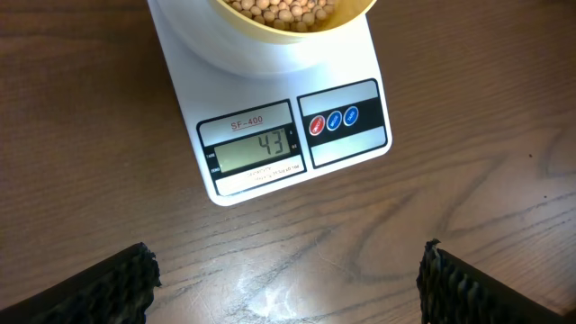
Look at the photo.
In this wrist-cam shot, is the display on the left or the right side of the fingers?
left
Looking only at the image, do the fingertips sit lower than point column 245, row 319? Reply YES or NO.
NO.
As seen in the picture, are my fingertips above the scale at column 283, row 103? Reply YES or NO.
NO.
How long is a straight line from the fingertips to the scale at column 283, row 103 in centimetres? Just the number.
14
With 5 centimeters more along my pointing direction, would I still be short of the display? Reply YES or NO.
YES.
